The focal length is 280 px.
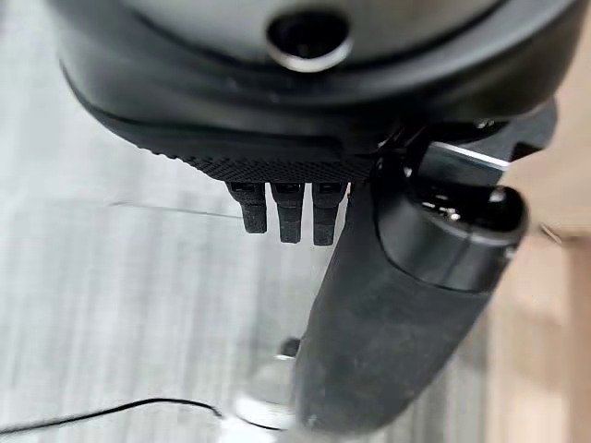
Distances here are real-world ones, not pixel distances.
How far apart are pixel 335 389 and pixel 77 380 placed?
28.64 inches

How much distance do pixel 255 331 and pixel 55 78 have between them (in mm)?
743

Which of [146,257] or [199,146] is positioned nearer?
[199,146]

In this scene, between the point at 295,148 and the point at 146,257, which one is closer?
the point at 295,148

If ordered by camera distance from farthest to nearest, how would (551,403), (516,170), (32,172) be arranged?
1. (32,172)
2. (551,403)
3. (516,170)

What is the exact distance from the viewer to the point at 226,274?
1.967 ft

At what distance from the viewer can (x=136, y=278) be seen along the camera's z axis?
598 mm

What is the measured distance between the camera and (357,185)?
7.6 cm

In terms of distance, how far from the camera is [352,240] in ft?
0.229

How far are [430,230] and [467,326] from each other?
27mm

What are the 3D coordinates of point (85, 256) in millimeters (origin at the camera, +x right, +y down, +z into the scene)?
(-477, 49, 602)

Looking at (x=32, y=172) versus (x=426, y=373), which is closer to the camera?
(x=426, y=373)

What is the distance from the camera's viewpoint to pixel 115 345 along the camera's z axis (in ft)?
1.908

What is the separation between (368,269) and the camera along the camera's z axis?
0.065 meters

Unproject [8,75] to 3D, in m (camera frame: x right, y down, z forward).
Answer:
(-0.711, -0.375, 0.645)

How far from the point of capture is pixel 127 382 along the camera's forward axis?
57.3 cm

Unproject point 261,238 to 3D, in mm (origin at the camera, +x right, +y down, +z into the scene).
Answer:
(-102, 12, 609)

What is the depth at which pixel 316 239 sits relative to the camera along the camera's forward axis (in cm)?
16.8

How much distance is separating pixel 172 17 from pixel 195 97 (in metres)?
0.012

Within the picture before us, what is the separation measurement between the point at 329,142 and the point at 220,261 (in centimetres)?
58.3

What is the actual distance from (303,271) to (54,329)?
53.3 cm

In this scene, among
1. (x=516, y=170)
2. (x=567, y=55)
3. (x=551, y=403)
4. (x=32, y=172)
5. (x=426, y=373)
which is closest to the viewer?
(x=567, y=55)

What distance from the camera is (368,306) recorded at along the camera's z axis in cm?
6.9
